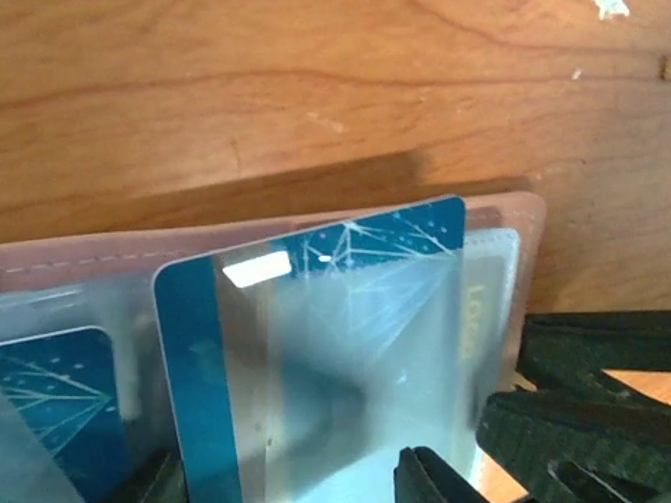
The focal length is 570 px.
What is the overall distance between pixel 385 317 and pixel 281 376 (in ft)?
0.07

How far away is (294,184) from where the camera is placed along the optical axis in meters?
0.09

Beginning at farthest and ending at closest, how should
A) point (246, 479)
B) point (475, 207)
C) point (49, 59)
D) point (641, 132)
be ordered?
point (641, 132) > point (475, 207) > point (246, 479) > point (49, 59)

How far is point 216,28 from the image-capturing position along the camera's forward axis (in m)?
0.08

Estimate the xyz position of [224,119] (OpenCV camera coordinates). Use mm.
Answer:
(-16, -19, 83)

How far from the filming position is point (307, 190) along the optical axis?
0.09 metres

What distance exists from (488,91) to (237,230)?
0.05 meters

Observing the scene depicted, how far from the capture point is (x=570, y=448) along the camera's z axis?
10.1 cm

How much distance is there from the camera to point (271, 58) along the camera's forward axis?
0.08m

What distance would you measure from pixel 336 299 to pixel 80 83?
0.155 ft

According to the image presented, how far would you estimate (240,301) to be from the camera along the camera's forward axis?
0.08 metres

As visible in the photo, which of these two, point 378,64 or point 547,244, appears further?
point 547,244

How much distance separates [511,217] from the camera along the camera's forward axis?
4.64 inches

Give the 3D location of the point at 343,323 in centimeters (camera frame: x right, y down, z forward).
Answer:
(0.1, 1.1, 9.0)

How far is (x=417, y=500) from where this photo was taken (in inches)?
3.29

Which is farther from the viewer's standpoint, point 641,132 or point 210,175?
point 641,132

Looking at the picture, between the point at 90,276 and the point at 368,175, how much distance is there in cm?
4.9

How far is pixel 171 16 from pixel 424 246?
51 mm

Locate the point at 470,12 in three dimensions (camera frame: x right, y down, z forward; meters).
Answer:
(0.023, -0.041, 0.100)

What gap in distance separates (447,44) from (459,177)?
0.080ft

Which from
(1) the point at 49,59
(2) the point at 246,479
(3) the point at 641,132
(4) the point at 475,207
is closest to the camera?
(1) the point at 49,59

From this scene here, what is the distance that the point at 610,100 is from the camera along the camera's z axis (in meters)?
0.13

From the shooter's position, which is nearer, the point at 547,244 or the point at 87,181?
the point at 87,181
